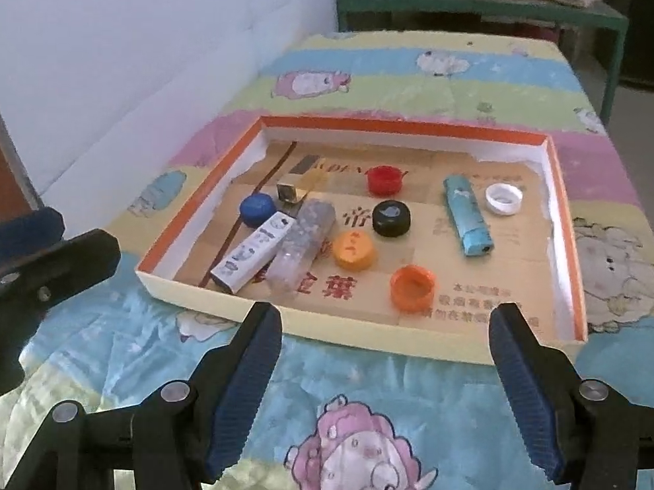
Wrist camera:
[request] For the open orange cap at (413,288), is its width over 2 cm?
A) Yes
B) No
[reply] A
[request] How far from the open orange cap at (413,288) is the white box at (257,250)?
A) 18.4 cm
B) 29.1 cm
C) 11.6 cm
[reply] C
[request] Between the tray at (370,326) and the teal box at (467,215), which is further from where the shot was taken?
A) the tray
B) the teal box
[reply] B
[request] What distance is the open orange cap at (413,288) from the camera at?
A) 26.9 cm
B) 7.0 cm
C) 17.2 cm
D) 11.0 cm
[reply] A
